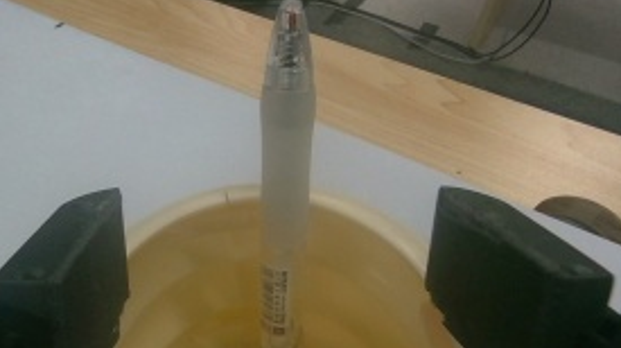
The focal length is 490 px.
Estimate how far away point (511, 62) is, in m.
1.367
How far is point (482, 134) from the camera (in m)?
0.296
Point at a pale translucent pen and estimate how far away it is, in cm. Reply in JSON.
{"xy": [285, 141], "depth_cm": 10.1}
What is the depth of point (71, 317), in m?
0.073
